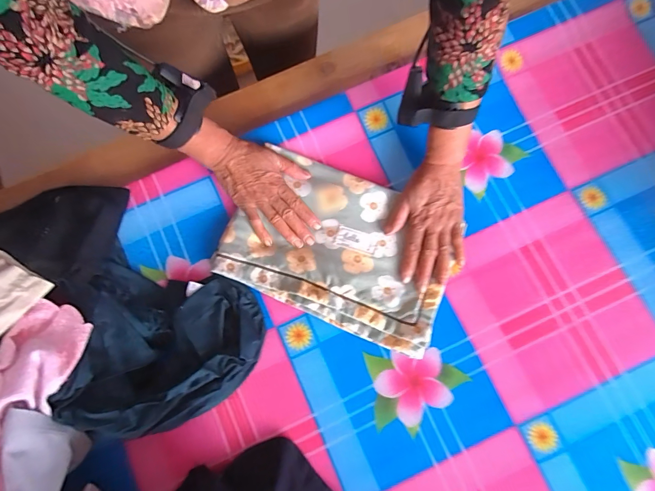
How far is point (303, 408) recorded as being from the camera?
489 mm

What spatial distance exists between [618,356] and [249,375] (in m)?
0.495

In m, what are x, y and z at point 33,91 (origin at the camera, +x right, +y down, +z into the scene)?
(-1.186, -0.620, 1.475)

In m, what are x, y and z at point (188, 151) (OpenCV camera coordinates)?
(-0.182, -0.123, 0.479)

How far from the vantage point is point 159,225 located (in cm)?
53.5

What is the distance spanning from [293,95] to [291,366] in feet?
1.343

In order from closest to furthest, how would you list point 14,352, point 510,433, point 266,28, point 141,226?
1. point 14,352
2. point 510,433
3. point 141,226
4. point 266,28

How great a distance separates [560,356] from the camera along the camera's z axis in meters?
0.498

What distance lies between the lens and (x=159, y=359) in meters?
0.481

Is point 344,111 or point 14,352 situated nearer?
point 14,352

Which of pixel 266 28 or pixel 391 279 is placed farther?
pixel 266 28

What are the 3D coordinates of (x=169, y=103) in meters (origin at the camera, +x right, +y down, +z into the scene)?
(-0.181, -0.163, 0.421)

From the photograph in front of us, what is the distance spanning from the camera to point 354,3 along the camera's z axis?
93.2 centimetres

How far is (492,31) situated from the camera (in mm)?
369

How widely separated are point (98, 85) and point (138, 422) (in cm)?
37.9

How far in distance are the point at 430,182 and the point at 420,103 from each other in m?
0.106

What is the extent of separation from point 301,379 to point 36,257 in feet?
1.232

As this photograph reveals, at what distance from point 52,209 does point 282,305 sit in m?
0.340

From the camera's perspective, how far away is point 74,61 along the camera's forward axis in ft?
1.081

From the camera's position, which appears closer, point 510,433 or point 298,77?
point 510,433

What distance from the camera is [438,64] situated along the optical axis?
418mm

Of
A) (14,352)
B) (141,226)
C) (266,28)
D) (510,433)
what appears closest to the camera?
(14,352)

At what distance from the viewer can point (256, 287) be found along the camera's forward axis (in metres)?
0.511
